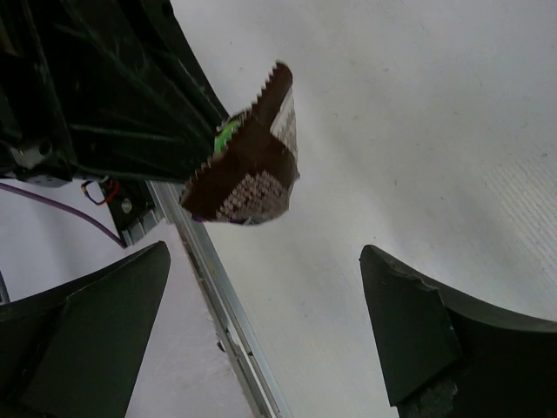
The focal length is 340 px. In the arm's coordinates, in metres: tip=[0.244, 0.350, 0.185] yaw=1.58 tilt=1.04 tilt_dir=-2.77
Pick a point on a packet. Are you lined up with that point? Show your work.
Packet: pixel (242, 186)
Spot straight below the gripper: (371, 243)
Offset right in the image ≈ 0.008 m, ignoring height (the point only appears left of the landing spot because of the viewpoint)
Offset up in the image ≈ 0.025 m
Image right, in the arm's axes = (cos(yaw), sin(yaw)) = (cos(1.58), sin(1.58)) = (-0.009, 1.000)
Image up, in the arm's axes = (-sin(yaw), cos(yaw)) = (-1.000, -0.009)
Move = offset right × image right + offset up × image up = 0.008 × (-0.009, 1.000) + 0.025 × (-1.000, -0.009) = (-0.025, 0.008) m
Target = tip + move = (0.244, 0.350) + (-0.025, 0.008) = (0.219, 0.358) m
Length of the move = √((-0.025)² + 0.008²) = 0.026 m
Lined up (within 0.02 m)? 0.026 ≥ 0.02, so no
